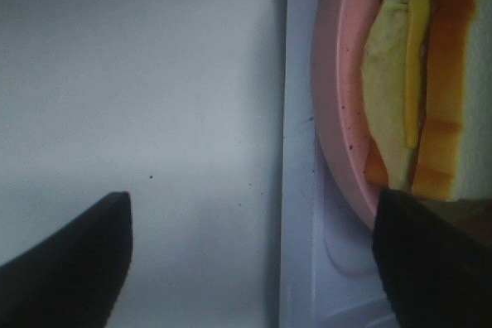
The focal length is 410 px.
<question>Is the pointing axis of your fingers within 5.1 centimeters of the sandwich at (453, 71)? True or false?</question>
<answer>False.</answer>
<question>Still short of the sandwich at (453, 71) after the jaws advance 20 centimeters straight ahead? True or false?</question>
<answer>False.</answer>
